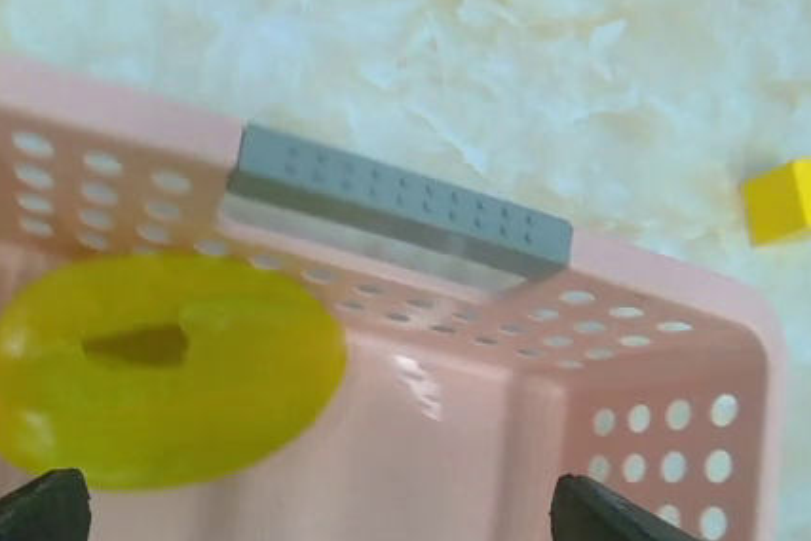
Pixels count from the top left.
**Question:** Keeping the lumpy yellow toy fruit at column 162, row 361 visible while masking the grey handle strip, from which side of the image should a card slide in: right or left?
**Answer:** Right.

**Question:** Which vertical edge of the frame is not the closest one to the lumpy yellow toy fruit at column 162, row 361, right or left?
**Answer:** Right.

**Question:** If this photo were flipped upside down, would the lumpy yellow toy fruit at column 162, row 361 appear above the grey handle strip?
**Answer:** Yes.

